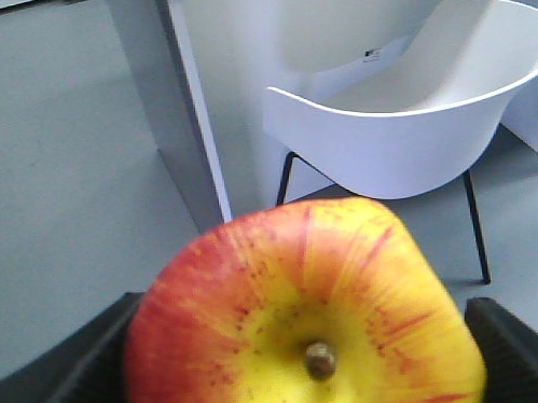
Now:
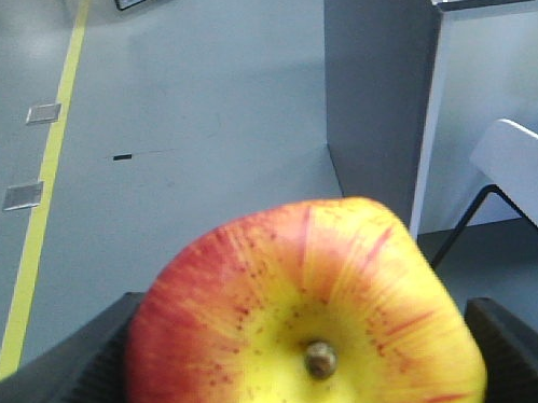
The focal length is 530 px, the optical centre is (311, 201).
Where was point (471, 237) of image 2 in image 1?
hidden
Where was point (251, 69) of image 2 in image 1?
[67, 90]
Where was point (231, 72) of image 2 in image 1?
[46, 98]
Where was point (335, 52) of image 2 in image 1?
[130, 56]
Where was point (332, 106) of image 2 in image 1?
[147, 110]
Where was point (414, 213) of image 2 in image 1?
[218, 191]
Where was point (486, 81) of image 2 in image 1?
[257, 57]
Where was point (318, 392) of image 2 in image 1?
moved
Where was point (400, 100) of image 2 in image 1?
[173, 87]
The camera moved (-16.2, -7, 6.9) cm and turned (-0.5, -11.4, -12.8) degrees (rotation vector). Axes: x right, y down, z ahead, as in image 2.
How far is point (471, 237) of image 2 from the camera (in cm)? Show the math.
In image 1: hidden, so can't triangulate
Depth ≈ 158.9 cm
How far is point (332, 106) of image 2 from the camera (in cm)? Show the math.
In image 1: (147, 110)
Lens distortion: small
Corrected for the turn = (147, 110) rotated by (0.5, 11.4, 12.8) degrees = (280, 87)
Disparity in x = 280 - 332 = -52 px
Pixels from centre = 280 - 311 = -31 px
Depth = (focal length * move right - pixels from centre * move ahead) / disparity = (530 * (-16.2) - (-31) * 6.9) / (-52) = (-8586 - (-213.9)) / (-52) = -8372.1 / (-52) = 161.0 cm
